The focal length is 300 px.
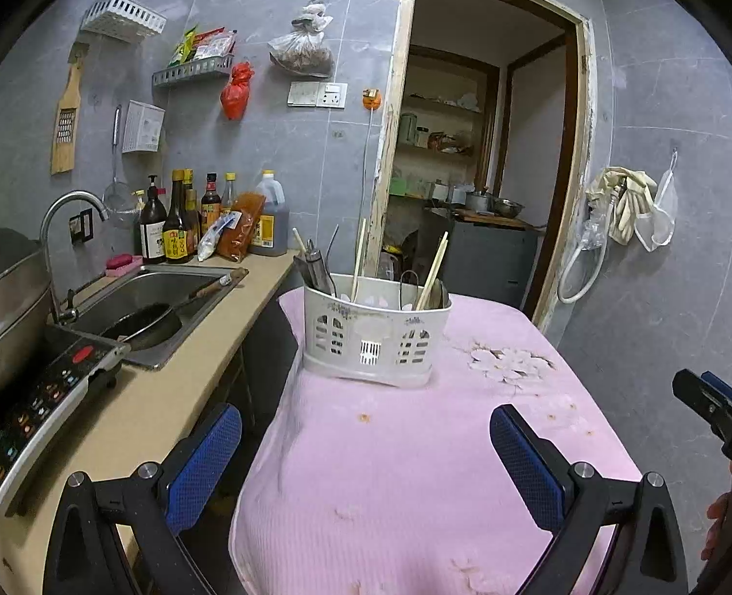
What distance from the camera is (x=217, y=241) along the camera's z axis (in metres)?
0.78

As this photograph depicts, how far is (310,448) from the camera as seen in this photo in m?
0.28

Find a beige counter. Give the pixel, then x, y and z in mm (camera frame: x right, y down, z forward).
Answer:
[142,420], at (-259, 135, 251)

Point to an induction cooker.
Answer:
(45,396)

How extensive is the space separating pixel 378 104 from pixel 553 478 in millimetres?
934

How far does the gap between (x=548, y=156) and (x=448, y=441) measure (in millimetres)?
1548

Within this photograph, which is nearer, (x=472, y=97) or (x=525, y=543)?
(x=525, y=543)

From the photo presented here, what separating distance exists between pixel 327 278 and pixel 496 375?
0.31m

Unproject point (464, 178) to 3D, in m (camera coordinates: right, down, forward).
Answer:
(0.756, -0.936, 2.103)

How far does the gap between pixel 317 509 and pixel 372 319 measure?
0.21 metres

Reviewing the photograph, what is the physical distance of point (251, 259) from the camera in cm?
80.2

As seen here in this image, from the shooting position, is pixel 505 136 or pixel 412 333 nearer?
pixel 412 333

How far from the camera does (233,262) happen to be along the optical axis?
771 mm

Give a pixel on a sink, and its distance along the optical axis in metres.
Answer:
(175, 294), 0.657 metres

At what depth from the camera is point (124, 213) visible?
24.68 inches

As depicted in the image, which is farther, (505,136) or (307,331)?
(505,136)

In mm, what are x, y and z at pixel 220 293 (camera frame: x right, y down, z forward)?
(-301, -13, 570)

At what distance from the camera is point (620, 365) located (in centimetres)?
69.0

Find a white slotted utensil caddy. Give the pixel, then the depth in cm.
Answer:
(375, 337), 35.8 cm

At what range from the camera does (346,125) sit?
0.78m

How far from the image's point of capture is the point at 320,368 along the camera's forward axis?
398 mm
